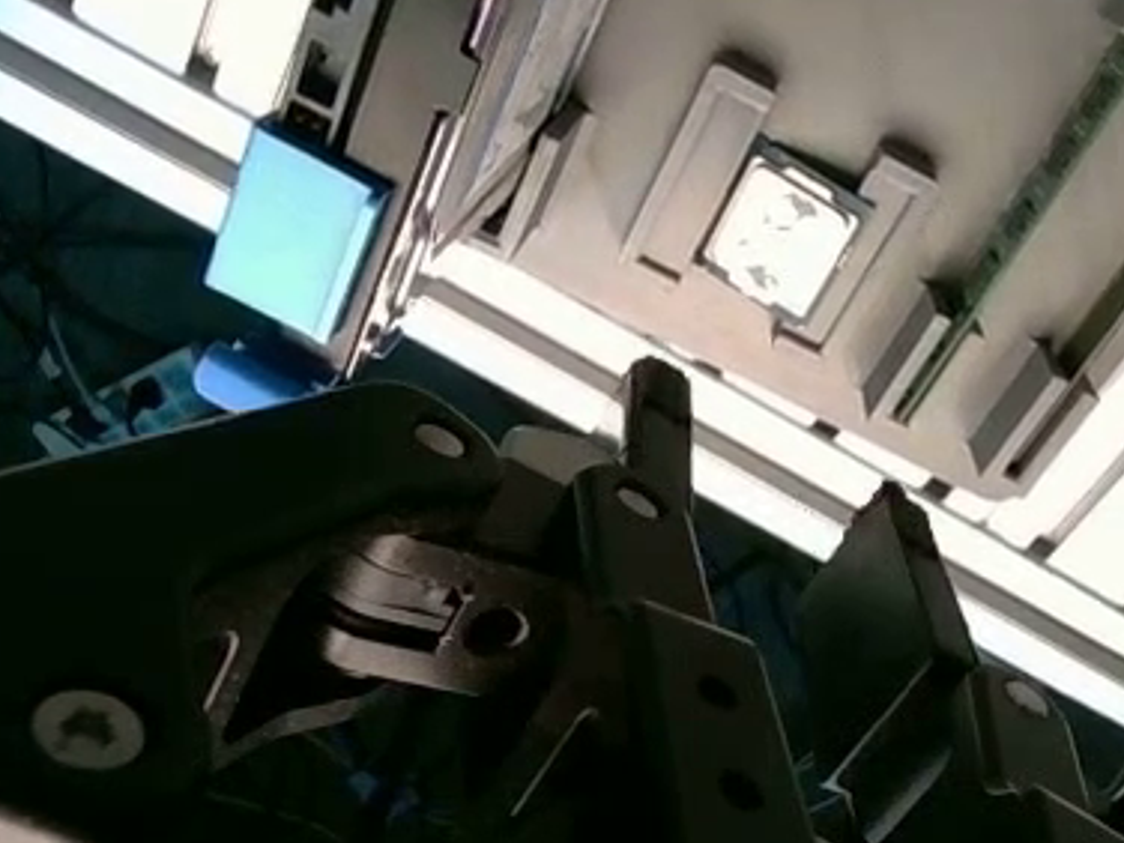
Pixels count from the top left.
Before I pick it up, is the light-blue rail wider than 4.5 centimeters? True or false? False
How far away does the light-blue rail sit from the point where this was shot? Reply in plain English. It's 17.0 centimeters away.
